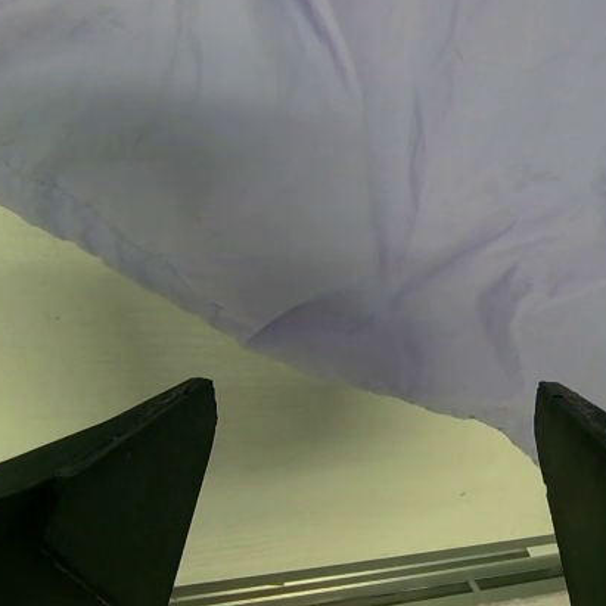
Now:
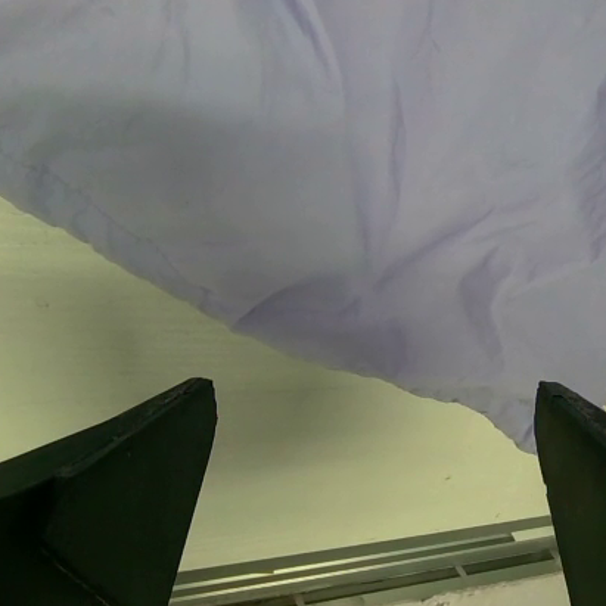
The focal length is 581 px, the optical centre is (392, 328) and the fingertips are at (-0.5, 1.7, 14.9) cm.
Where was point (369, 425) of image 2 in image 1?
[383, 441]
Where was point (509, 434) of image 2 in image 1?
[527, 451]
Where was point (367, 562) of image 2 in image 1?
[379, 575]
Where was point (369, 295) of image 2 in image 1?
[384, 311]
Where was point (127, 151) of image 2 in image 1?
[138, 164]
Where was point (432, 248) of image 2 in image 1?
[451, 263]
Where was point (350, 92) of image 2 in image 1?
[368, 102]
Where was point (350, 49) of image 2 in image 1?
[369, 57]
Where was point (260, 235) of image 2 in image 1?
[273, 250]
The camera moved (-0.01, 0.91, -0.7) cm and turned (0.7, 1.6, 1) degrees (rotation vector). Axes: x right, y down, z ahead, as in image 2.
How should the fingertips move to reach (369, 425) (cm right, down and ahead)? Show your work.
In image 1: (383, 441)
Lens distortion: small
With the camera's turn undone = (383, 441) rotated by (-0.7, -1.6, -1) degrees = (369, 449)
Parallax in y = 449 - 425 = 24 px
Pixels from centre = 449 - 328 = 121 px
Depth = (focal length * move down - pixels from centre * move ahead) / parallax = (581 * 0.91 - 121 * (-0.7)) / 24 = (528.71 - (-84.7)) / 24 = 613.41 / 24 = 25.6 cm
Right of the camera = (x - centre x) * depth / focal length = (369 - 392) * 25.6 / 581 = -1.0 cm
Down from the camera = (y - centre y) * depth / focal length = (425 - 328) * 25.6 / 581 = 4.3 cm
Offset = (right, down, depth) - fingertips = (-1.0, 4.3, 25.6) - (-0.5, 1.7, 14.9) = (-0.5, 2.6, 10.7) cm
Would the fingertips close on that exact spot? no
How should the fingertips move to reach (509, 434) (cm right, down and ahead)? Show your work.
In image 1: (527, 451)
Lens distortion: small
With the camera's turn undone = (527, 451) rotated by (-0.7, -1.6, -1) degrees = (513, 455)
Parallax in y = 455 - 434 = 21 px
Pixels from centre = 455 - 328 = 127 px
Depth = (focal length * move down - pixels from centre * move ahead) / parallax = (581 * 0.91 - 127 * (-0.7)) / 21 = (528.71 - (-88.9)) / 21 = 617.61 / 21 = 29.4 cm
Right of the camera = (x - centre x) * depth / focal length = (509 - 392) * 29.4 / 581 = 5.9 cm
Down from the camera = (y - centre y) * depth / focal length = (434 - 328) * 29.4 / 581 = 5.4 cm
Offset = (right, down, depth) - fingertips = (5.9, 5.4, 29.4) - (-0.5, 1.7, 14.9) = (6.4, 3.7, 14.5) cm
Would the fingertips close on that exact spot? no
